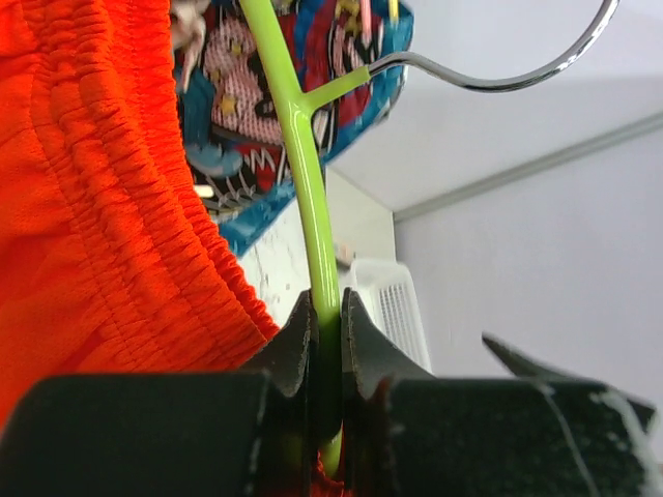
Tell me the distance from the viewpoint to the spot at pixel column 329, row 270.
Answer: The camera is 0.116 metres from the spot at pixel column 329, row 270.
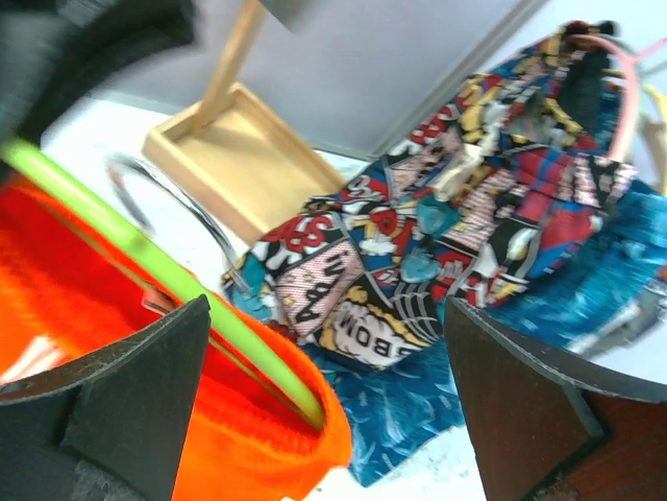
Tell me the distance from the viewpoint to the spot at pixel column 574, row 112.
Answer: The camera is 0.431 metres from the spot at pixel column 574, row 112.
